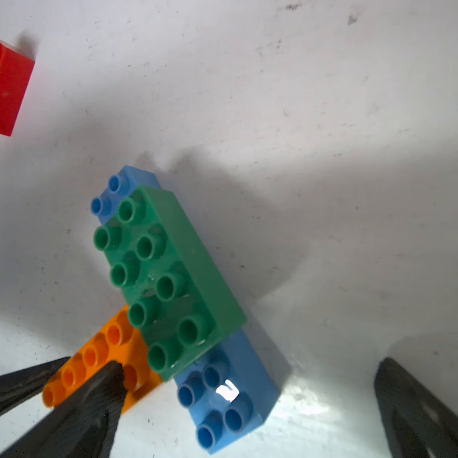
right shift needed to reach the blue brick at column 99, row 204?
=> Nope
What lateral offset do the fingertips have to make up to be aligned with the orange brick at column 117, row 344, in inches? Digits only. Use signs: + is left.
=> 2.0
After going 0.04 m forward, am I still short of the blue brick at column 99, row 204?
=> Yep
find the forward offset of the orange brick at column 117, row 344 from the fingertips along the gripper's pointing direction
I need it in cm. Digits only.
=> 0.6
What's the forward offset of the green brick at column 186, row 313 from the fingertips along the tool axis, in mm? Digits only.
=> 5
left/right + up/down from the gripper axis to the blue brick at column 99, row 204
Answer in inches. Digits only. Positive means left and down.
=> (3.1, -1.5)
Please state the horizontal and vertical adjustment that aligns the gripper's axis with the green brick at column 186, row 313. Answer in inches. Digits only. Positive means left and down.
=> (0.9, -0.9)
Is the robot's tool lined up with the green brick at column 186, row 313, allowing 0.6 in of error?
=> Nope
